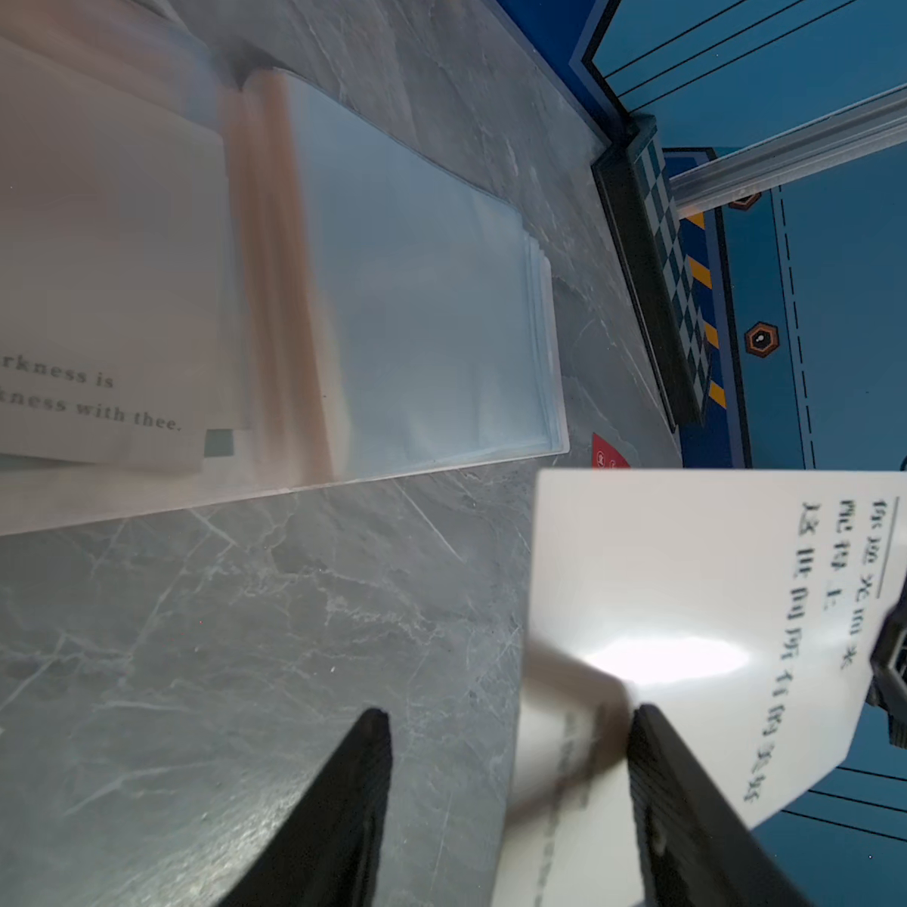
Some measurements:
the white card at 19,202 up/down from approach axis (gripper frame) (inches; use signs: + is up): 3.2
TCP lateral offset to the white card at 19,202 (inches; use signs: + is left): 4.8
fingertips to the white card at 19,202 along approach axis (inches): 2.9
